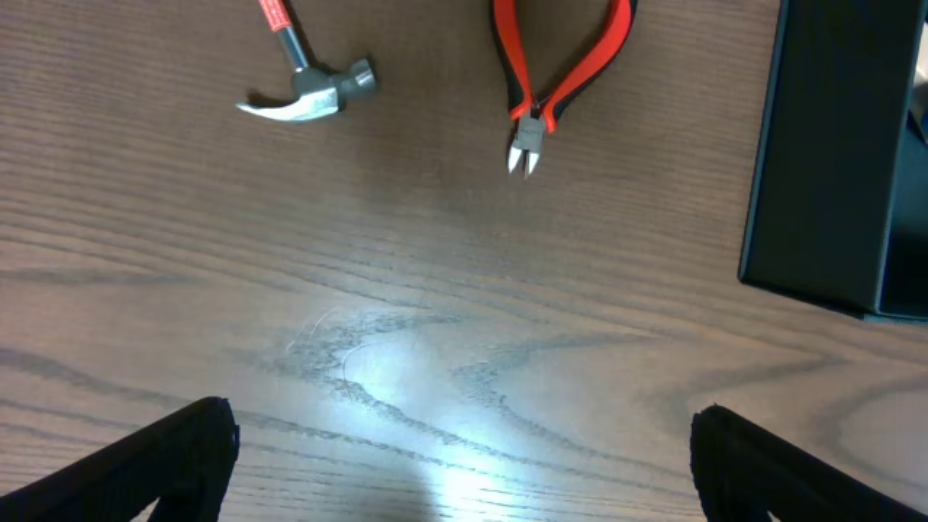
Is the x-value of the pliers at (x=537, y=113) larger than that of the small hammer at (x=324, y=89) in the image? yes
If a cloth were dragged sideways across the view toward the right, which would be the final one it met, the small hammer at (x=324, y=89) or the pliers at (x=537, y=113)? the pliers
